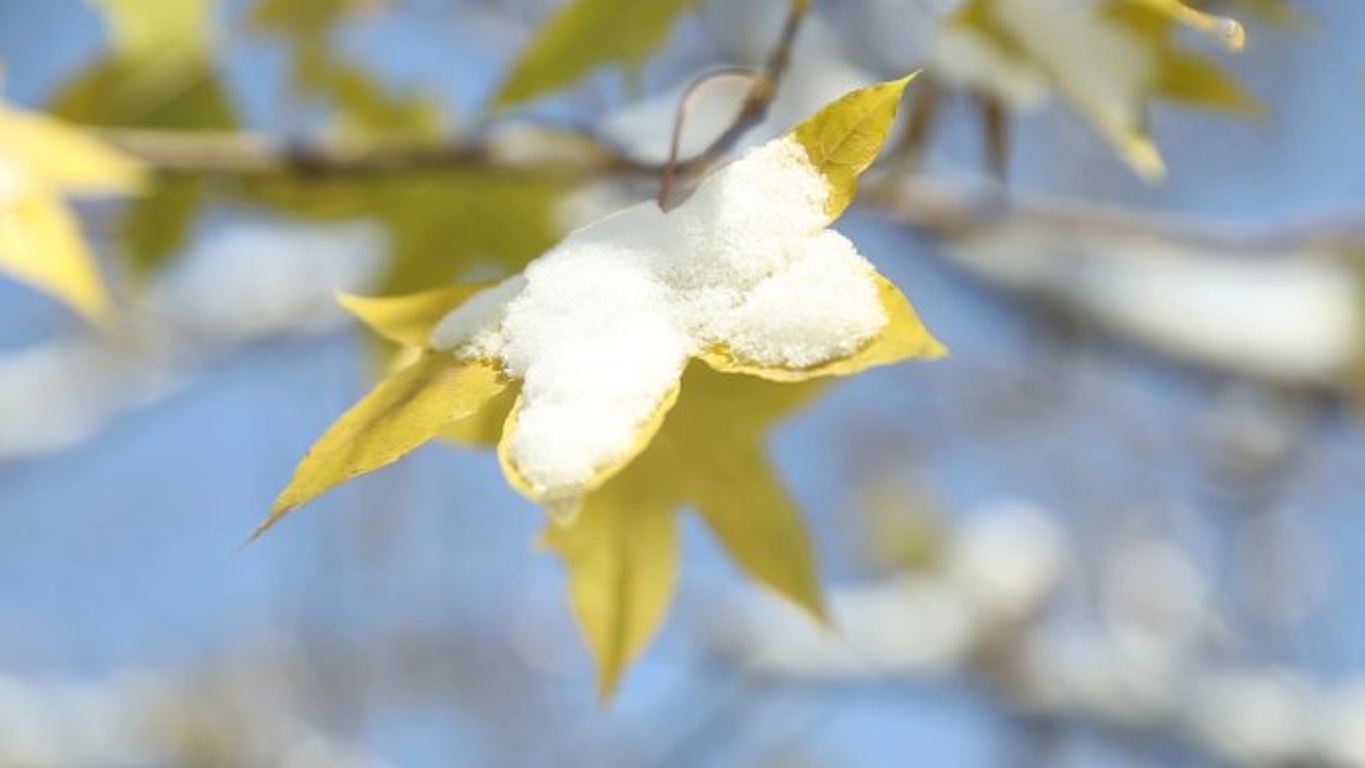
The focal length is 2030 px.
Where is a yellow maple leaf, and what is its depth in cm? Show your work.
Location: (659, 395)
Opposite edges: (258, 533), (905, 84)
Size in the image = √((905 − 258)² + (533 − 84)²) = 788 px
Real size ≈ 8.4 cm
Depth = focal length × real size ÷ size in the image = 2030 × 8.4 ÷ 788 = 21.6 cm
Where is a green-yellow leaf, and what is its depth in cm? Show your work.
Location: (711, 487)
Opposite edges: (603, 695), (779, 384)
Size in the image = √((779 − 603)² + (695 − 384)²) = 357 px
Real size ≈ 4.6 cm
Depth = focal length × real size ÷ size in the image = 2030 × 4.6 ÷ 357 = 26.2 cm
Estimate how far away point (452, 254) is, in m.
0.388
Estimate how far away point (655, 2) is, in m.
0.281
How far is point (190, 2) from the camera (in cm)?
37.5
